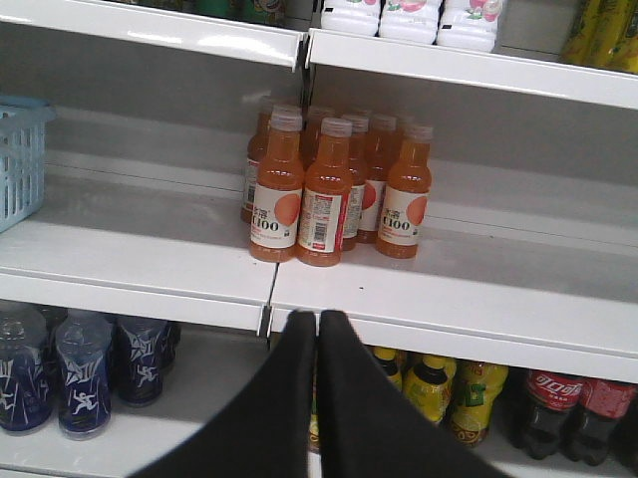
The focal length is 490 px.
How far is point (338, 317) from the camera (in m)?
0.111
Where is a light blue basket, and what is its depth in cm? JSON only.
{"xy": [23, 115], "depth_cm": 60.9}
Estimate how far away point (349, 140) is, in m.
0.634
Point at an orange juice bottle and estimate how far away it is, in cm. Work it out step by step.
Pixel: (329, 176)
Edge pixels: (317, 264), (337, 118)
Size in pixels = √((337 - 317)² + (264 - 118)²) = 147 px
Actual size ≈ 19.7 cm
Depth = focal length · actual size / size in pixels = 490 · 19.7 / 147 = 65.7 cm
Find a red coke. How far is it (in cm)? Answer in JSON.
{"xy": [550, 397], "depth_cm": 75.8}
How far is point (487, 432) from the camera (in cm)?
81.3
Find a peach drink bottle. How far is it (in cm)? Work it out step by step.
Pixel: (280, 176)
Edge pixels: (269, 261), (289, 111)
Size in pixels = √((289 - 269)² + (261 - 111)²) = 151 px
Actual size ≈ 20.0 cm
Depth = focal length · actual size / size in pixels = 490 · 20.0 / 151 = 64.9 cm
